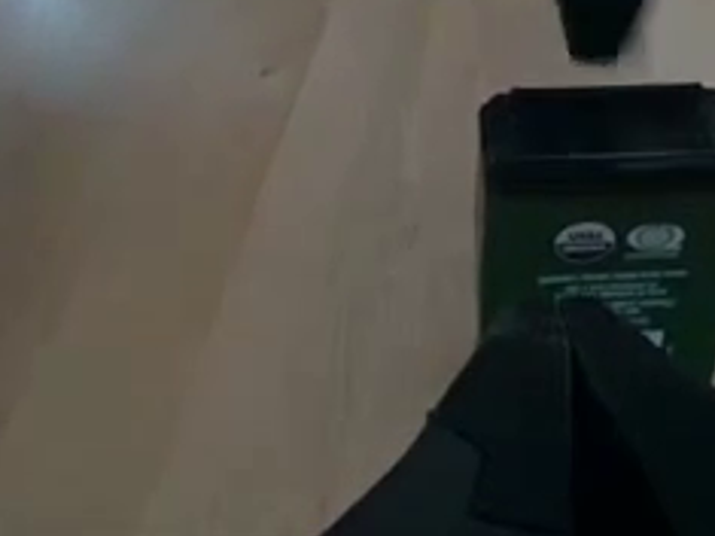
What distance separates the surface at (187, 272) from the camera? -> 11.8 inches
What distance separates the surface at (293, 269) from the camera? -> 11.7 inches
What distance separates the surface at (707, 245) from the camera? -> 8.0 inches
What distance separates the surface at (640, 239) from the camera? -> 8.0 inches
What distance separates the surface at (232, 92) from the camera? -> 14.4 inches
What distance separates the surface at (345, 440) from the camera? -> 9.9 inches
